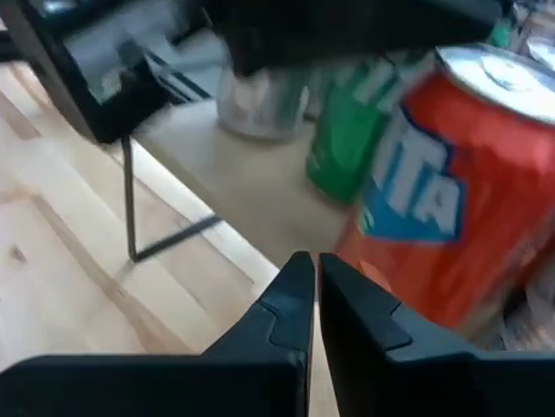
[request] As seen in the photo, which lies farther from the camera: point (461, 269) or point (490, 93)? Reply in plain English.
[reply] That's point (461, 269).
[request] the depth at point (324, 39)? Reply in plain English.
[reply] Approximately 12.7 cm.
[request] camera to point (401, 119) distance pls
Reply in plain English.
[reply] It's roughly 13.4 cm from the lens.
[request] Assess if point (79, 206) is at a larger distance from the camera than point (479, 239). Reply YES or NO.
[reply] YES
[request] Given 8 cm, is point (326, 42) nearer the camera than that? Reply YES or NO.
[reply] NO
